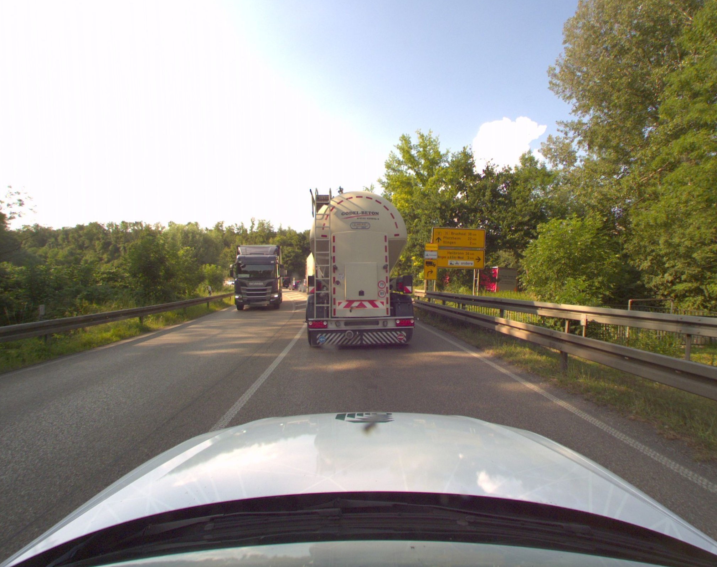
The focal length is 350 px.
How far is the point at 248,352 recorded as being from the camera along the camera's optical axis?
756 centimetres

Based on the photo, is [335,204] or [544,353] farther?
[335,204]

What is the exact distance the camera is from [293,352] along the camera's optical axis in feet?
24.6

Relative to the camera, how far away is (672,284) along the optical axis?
21.6 m

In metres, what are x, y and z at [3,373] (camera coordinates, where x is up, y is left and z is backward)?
(-1.62, 6.49, -6.36)

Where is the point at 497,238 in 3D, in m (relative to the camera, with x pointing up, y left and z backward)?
(3.02, -9.45, -23.41)

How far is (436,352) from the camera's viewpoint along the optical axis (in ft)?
24.4

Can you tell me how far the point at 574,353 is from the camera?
16.9 feet

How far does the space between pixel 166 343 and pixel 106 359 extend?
181 centimetres

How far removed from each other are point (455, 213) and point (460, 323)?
17.0 meters

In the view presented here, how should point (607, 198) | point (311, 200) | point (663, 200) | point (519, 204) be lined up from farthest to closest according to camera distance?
point (607, 198)
point (519, 204)
point (663, 200)
point (311, 200)

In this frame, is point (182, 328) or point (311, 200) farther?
point (182, 328)

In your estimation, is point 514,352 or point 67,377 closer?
point 67,377

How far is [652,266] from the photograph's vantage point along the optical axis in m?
22.5

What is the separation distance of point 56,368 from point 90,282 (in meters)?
16.1

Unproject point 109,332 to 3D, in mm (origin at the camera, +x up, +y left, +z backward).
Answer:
(-1409, 7223, -10064)

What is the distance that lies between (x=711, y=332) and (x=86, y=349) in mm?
12825

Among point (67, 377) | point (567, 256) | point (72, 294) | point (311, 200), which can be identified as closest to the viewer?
point (67, 377)

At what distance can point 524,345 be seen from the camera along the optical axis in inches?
304

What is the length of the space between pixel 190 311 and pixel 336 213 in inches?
494

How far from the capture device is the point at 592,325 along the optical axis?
310 inches

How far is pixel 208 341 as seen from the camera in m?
9.32

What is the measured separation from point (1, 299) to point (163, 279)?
21.2 ft
